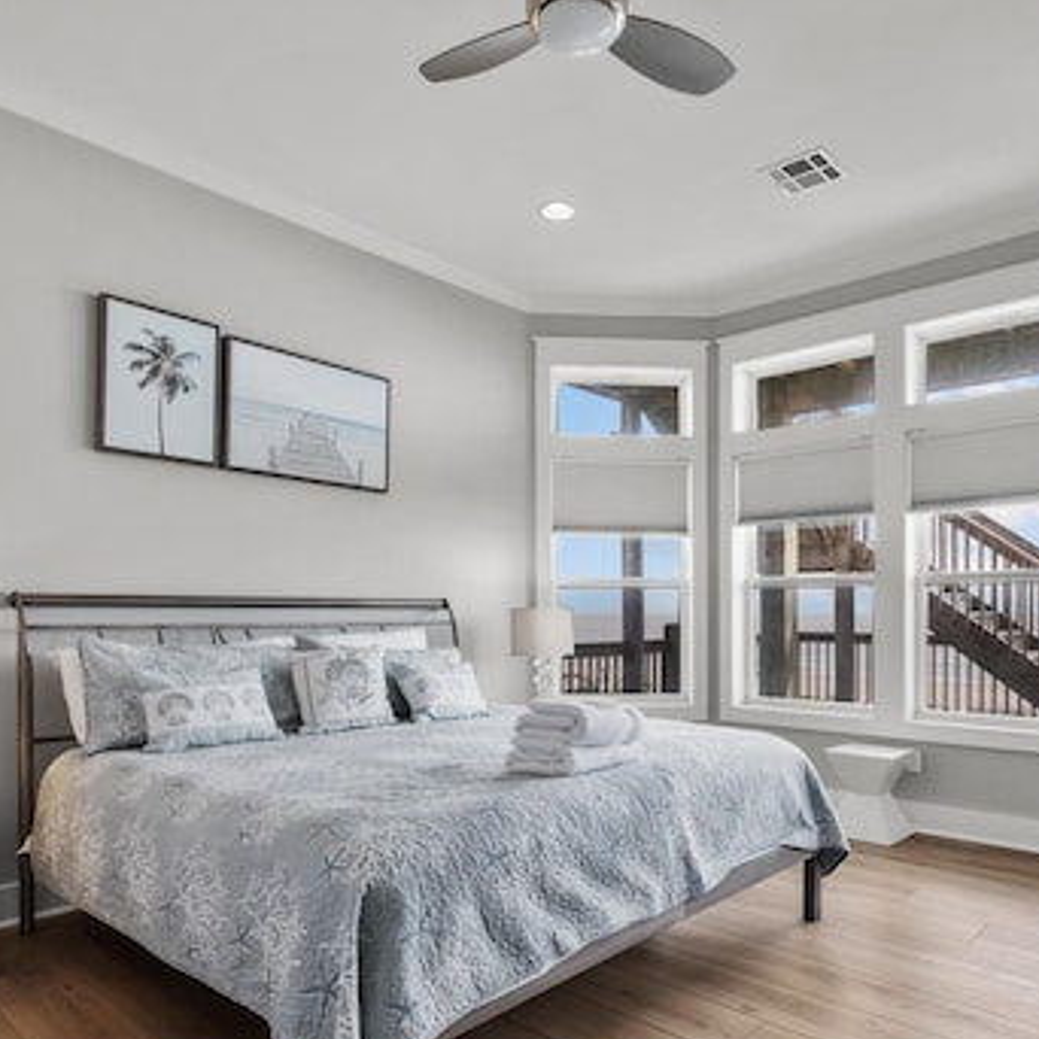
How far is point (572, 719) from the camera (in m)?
2.422
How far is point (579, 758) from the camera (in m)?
2.337
